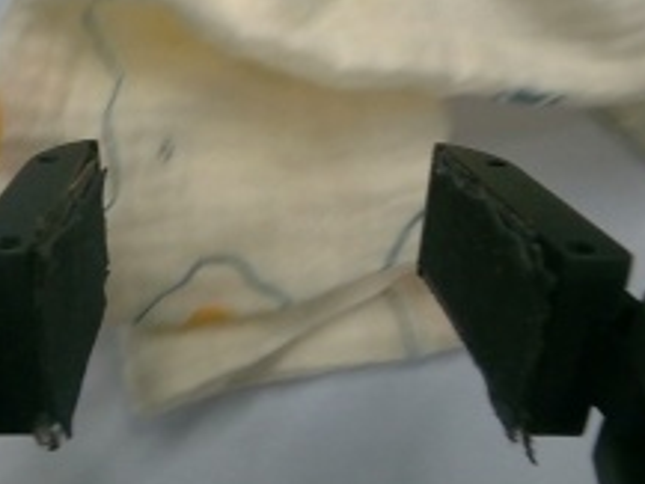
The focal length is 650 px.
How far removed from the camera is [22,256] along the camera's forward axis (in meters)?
0.070

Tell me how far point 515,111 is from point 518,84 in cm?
2.7

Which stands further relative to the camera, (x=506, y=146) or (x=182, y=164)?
(x=506, y=146)

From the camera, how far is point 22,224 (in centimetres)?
7.5

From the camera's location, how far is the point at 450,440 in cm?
15.4

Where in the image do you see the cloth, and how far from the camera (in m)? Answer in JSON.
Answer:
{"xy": [277, 239], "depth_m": 0.141}

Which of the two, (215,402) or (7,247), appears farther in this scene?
(215,402)

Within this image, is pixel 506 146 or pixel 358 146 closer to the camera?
pixel 358 146

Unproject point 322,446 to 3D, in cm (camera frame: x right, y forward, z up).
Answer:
(-0.1, 14.6, -4.5)

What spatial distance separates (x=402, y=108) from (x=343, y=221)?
3.6cm

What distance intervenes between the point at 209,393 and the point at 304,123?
66 mm

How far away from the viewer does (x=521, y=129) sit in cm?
18.7

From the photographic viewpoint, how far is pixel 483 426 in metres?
0.157

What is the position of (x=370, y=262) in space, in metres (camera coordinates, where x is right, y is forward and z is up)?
(0.010, 0.147, -0.004)

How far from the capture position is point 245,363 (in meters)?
0.138

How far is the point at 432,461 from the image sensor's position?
0.497 ft

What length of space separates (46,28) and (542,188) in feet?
0.338

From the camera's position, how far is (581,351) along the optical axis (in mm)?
81
